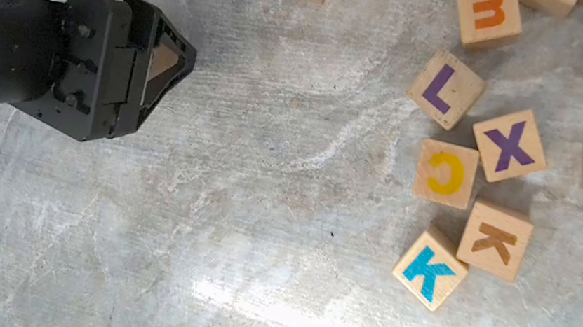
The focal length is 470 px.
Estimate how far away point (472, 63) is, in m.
0.270
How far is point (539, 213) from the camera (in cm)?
26.0
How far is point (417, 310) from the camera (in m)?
0.280
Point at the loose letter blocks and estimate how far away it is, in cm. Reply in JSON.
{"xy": [489, 9], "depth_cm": 24.0}
